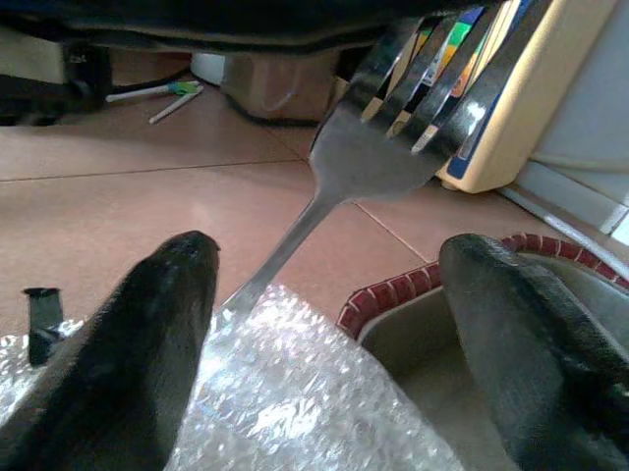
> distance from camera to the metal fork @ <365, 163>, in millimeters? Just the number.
102
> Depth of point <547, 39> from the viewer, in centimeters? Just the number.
31.0
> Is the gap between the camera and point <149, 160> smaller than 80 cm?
Yes
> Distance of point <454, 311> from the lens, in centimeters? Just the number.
9.6
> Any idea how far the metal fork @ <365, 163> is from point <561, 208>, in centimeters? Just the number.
45.0
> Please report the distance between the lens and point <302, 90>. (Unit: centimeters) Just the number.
44.9
